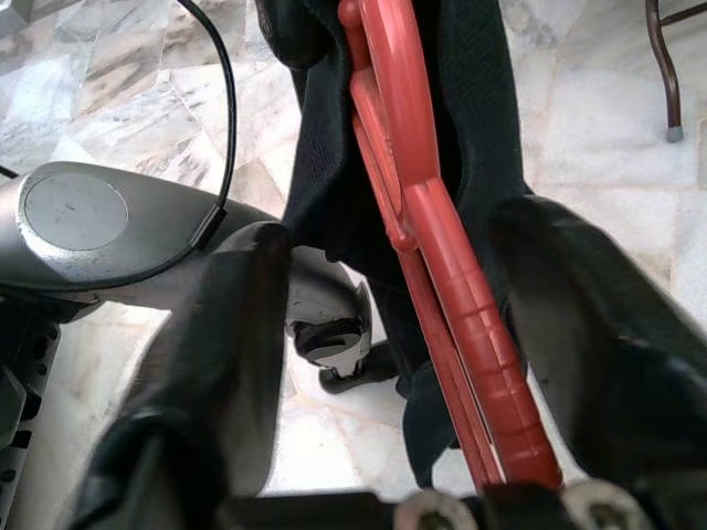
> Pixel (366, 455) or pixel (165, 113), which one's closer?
pixel (366, 455)
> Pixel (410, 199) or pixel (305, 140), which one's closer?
pixel (410, 199)
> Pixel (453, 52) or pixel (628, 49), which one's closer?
pixel (453, 52)
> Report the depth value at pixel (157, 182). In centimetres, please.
27.9
